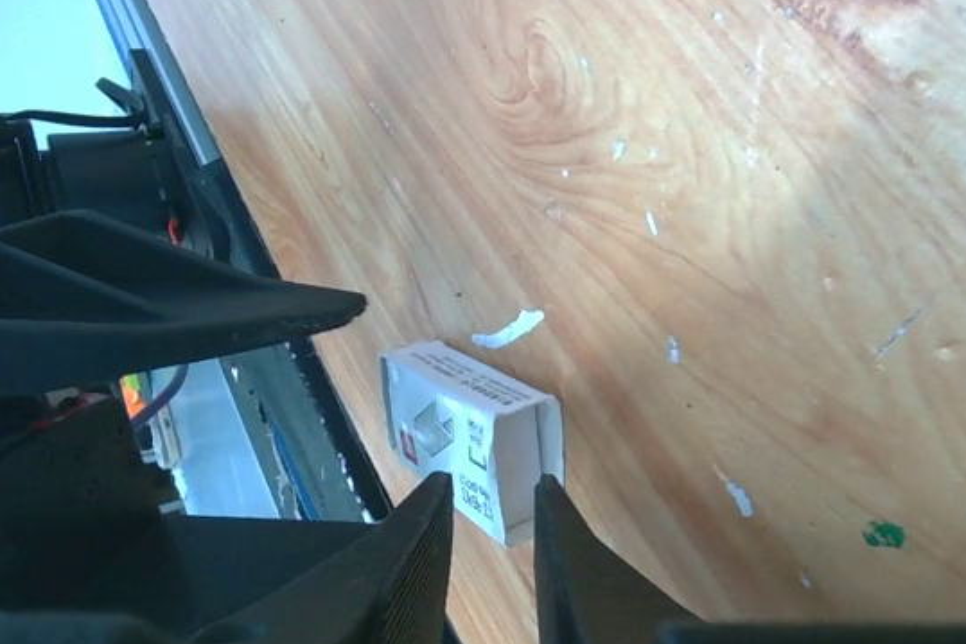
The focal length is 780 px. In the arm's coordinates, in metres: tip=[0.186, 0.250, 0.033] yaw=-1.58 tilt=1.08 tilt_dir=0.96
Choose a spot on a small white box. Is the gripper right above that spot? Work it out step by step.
Small white box: pixel (474, 424)
Spot straight below the gripper: (580, 464)
Offset right in the picture ≈ -0.015 m
Offset up in the picture ≈ 0.007 m
Picture right, in the arm's axes = (cos(yaw), sin(yaw)) = (cos(-1.58), sin(-1.58)) = (-0.009, -1.000)
Picture up, in the arm's axes = (-sin(yaw), cos(yaw)) = (1.000, -0.009)
Move = offset right × picture right + offset up × picture up = -0.015 × (-0.009, -1.000) + 0.007 × (1.000, -0.009) = (0.007, 0.015) m
Goal = tip + move = (0.186, 0.250) + (0.007, 0.015) = (0.193, 0.265) m
Length of the move = √(0.007² + 0.015²) = 0.017 m
Lined up (within 0.02 m)? 0.017 < 0.02, so yes
